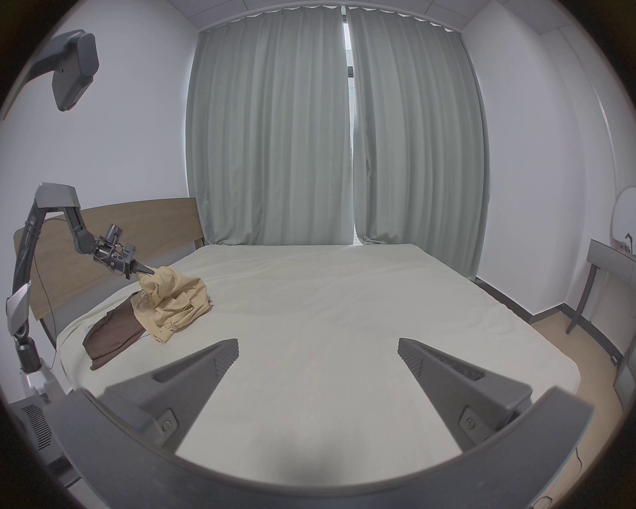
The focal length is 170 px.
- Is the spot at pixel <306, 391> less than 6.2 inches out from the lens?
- no
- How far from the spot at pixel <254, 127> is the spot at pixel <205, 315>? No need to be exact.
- around 56 inches
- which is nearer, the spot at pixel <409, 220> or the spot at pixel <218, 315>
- the spot at pixel <218, 315>
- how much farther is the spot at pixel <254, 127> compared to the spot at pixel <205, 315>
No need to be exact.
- around 25 inches
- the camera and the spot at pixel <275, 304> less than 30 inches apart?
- yes
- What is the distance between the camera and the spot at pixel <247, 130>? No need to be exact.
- around 47 inches
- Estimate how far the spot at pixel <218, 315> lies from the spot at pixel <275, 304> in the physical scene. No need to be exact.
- around 8 inches
